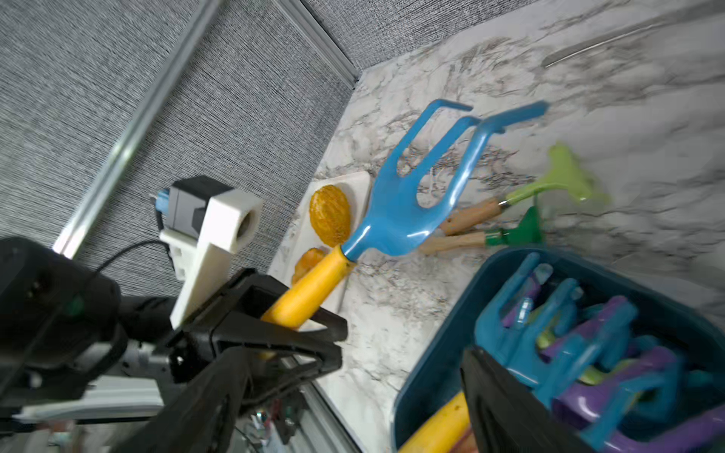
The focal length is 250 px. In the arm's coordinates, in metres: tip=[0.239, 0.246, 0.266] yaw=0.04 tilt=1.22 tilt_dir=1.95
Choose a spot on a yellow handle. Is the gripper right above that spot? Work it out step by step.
Yellow handle: at (298, 304)
Going straight down, the gripper lands at: (530, 398)
Error right in the image ≈ -0.073 m
Error up in the image ≈ 0.043 m
Image right, in the arm's axes = (cos(yaw), sin(yaw)) = (cos(0.04), sin(0.04)) = (0.999, 0.040)
Image up, in the arm's axes = (-sin(yaw), cos(yaw)) = (-0.040, 0.999)
Move = error right × image right + error up × image up = -0.073 × (0.999, 0.040) + 0.043 × (-0.040, 0.999) = (-0.075, 0.040) m
Target = tip + move = (0.239, 0.246) + (-0.075, 0.040) = (0.164, 0.286) m
Length of the move = √((-0.075)² + 0.040²) = 0.085 m
Lined up (within 0.02 m)? 0.085 ≥ 0.02, so no
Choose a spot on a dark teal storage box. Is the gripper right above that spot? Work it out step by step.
Dark teal storage box: at (436, 387)
Going straight down, the gripper lands at: (530, 398)
Error right in the image ≈ -0.082 m
Error up in the image ≈ 0.010 m
Image right, in the arm's axes = (cos(yaw), sin(yaw)) = (cos(0.04), sin(0.04)) = (0.999, 0.040)
Image up, in the arm's axes = (-sin(yaw), cos(yaw)) = (-0.040, 0.999)
Move = error right × image right + error up × image up = -0.082 × (0.999, 0.040) + 0.010 × (-0.040, 0.999) = (-0.082, 0.007) m
Target = tip + move = (0.239, 0.246) + (-0.082, 0.007) = (0.157, 0.253) m
Length of the move = √((-0.082)² + 0.007²) = 0.082 m
Lined up (within 0.02 m)? 0.082 ≥ 0.02, so no
